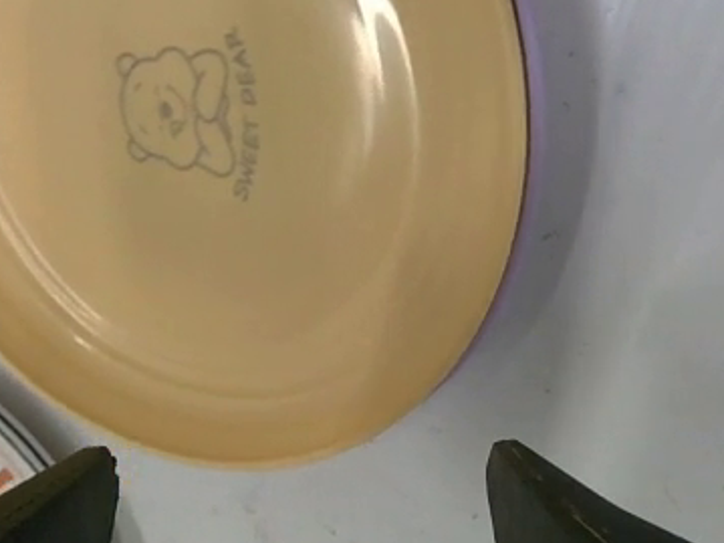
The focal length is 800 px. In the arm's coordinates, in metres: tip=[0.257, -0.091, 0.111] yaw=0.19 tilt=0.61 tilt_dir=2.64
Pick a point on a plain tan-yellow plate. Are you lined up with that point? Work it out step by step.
Plain tan-yellow plate: pixel (196, 114)
Going straight down, the gripper lands at: (433, 321)
Gap right in the picture: about -0.075 m
Gap up in the picture: about 0.042 m
Picture right, in the arm's axes = (cos(yaw), sin(yaw)) = (cos(0.19), sin(0.19)) = (0.982, 0.189)
Picture up, in the arm's axes = (-sin(yaw), cos(yaw)) = (-0.189, 0.982)
Move = gap right * picture right + gap up * picture up = -0.075 * (0.982, 0.189) + 0.042 * (-0.189, 0.982) = (-0.082, 0.027) m
New position = tip + move = (0.257, -0.091) + (-0.082, 0.027) = (0.175, -0.064) m
Length of the move = sqrt((-0.082)^2 + 0.027^2) = 0.086 m
Lined up (within 0.02 m)? 0.086 >= 0.02, so no
